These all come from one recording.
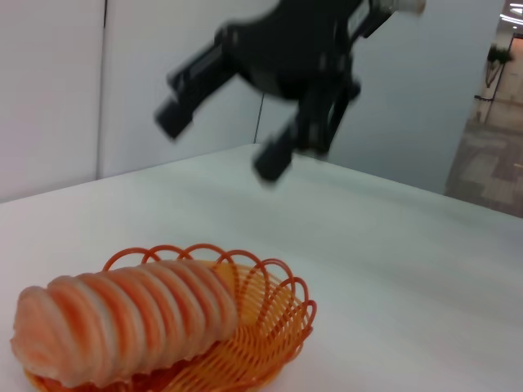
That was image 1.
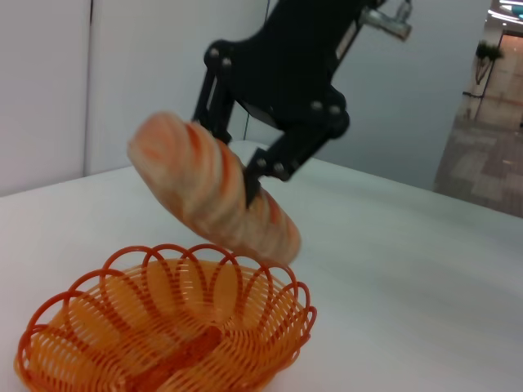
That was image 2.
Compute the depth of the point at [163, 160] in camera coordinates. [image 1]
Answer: 68.9 cm.
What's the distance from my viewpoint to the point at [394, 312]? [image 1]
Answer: 39.9 cm.
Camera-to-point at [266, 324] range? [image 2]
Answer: 31.3 cm.
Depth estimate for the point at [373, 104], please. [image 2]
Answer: 81.4 cm.
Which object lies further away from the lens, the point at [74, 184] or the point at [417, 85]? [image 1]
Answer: The point at [417, 85].
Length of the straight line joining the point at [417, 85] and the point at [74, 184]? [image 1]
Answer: 53.5 cm.
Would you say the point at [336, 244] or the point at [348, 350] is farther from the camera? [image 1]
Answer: The point at [336, 244].
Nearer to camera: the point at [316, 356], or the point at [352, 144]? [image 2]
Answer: The point at [316, 356].
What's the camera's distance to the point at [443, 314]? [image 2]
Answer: 41.7 cm.
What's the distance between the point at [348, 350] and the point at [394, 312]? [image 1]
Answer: 7.6 cm.
